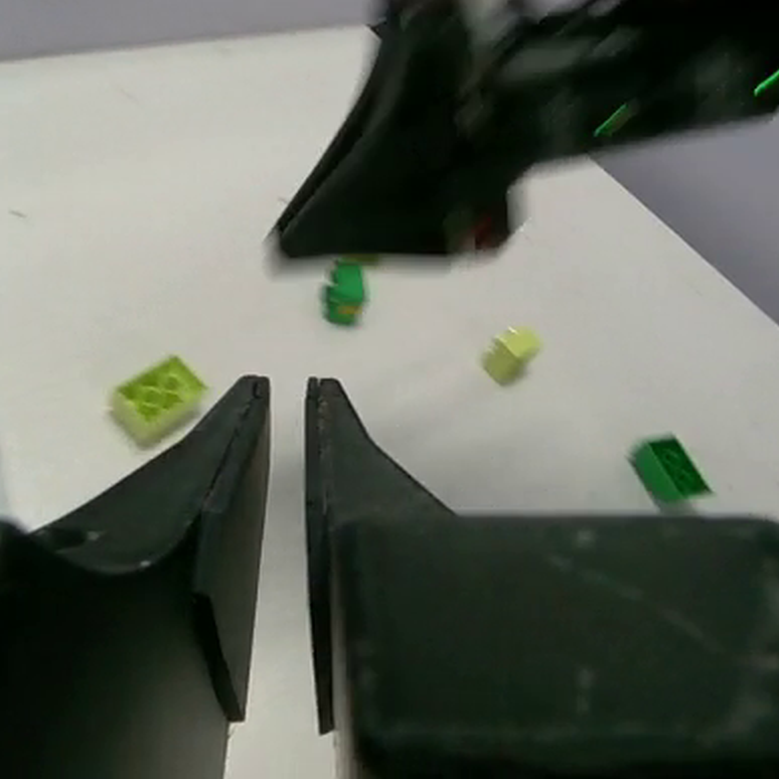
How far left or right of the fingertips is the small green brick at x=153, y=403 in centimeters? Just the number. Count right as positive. -8.9
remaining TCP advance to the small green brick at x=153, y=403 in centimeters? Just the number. 16.4
